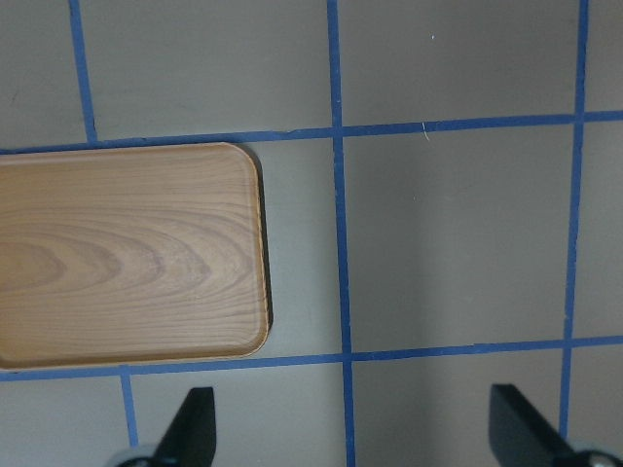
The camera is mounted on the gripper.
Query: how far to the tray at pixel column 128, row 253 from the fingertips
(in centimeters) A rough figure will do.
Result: Around 37 centimeters, I'd say.
